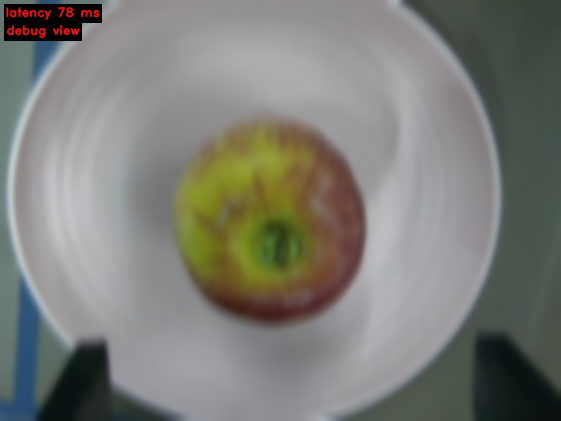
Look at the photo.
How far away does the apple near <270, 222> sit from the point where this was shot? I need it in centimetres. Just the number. 19.7
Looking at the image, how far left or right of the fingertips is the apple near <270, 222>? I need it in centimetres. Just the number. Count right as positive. -0.2
